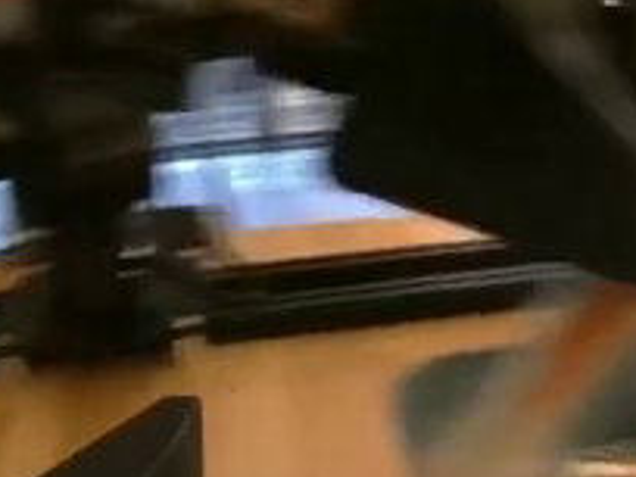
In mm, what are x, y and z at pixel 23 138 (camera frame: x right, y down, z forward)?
(-161, -54, 559)

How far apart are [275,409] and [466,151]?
387 mm

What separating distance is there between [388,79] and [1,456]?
0.409 meters

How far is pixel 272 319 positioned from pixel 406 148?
446mm

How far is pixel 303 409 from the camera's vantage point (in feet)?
1.764

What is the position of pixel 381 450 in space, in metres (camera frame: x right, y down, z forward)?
(0.032, 0.105, 0.497)

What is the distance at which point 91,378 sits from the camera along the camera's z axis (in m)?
0.589

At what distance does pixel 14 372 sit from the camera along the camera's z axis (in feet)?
1.955

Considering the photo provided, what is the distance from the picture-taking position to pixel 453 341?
59.2 centimetres

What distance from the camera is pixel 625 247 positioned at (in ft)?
0.469

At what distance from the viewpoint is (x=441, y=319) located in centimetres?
61.9

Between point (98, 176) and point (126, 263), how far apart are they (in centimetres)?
7.0

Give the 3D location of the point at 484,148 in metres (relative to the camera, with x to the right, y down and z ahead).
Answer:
(0.028, -0.015, 0.168)

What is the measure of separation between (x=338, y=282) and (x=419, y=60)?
48.5cm

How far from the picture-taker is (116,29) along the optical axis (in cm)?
18.9

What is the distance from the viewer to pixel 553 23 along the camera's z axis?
0.529ft

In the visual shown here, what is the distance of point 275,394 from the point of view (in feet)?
1.830
